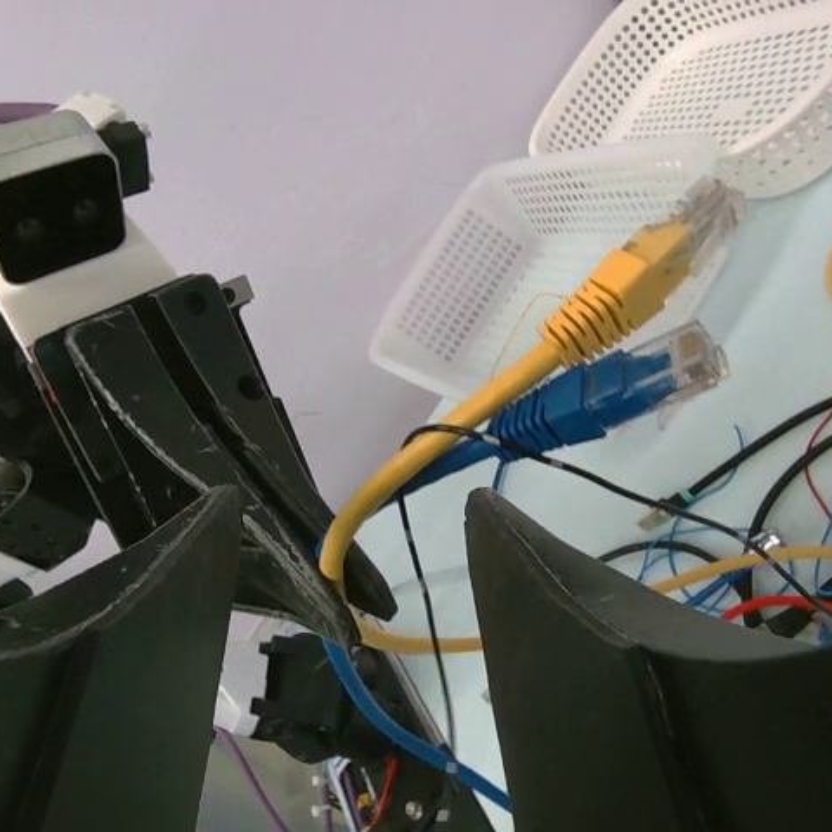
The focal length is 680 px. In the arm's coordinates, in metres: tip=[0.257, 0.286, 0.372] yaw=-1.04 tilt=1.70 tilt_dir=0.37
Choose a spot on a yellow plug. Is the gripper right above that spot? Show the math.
Yellow plug: at (643, 264)
Where the gripper would land: (360, 501)
Offset right in the picture ≈ 0.074 m
Offset up in the picture ≈ 0.004 m
Picture right, in the arm's axes = (cos(yaw), sin(yaw)) = (cos(-1.04), sin(-1.04)) = (0.506, -0.862)
Picture up, in the arm's axes = (-sin(yaw), cos(yaw)) = (0.862, 0.506)
Move = offset right · picture right + offset up · picture up = 0.074 · (0.506, -0.862) + 0.004 · (0.862, 0.506) = (0.041, -0.062) m
Goal = tip + move = (0.257, 0.286) + (0.041, -0.062) = (0.298, 0.224) m
Distance to move = √(0.041² + (-0.062)²) = 0.074 m
Lined up (within 0.02 m)? 0.074 ≥ 0.02, so no
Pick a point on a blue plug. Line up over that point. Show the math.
Blue plug: at (626, 387)
Where the gripper would land: (360, 501)
Offset right in the picture ≈ 0.059 m
Offset up in the picture ≈ -0.012 m, after correcting for the viewing angle (in raw pixels, the point is above the landing spot)
Picture right, in the arm's axes = (cos(yaw), sin(yaw)) = (cos(-1.04), sin(-1.04)) = (0.506, -0.862)
Picture up, in the arm's axes = (-sin(yaw), cos(yaw)) = (0.862, 0.506)
Move = offset right · picture right + offset up · picture up = 0.059 · (0.506, -0.862) + (-0.012) · (0.862, 0.506) = (0.020, -0.057) m
Goal = tip + move = (0.257, 0.286) + (0.020, -0.057) = (0.277, 0.229) m
Distance to move = √(0.020² + (-0.057)²) = 0.060 m
Lined up to begin with (within 0.02 m)? 0.060 ≥ 0.02, so no
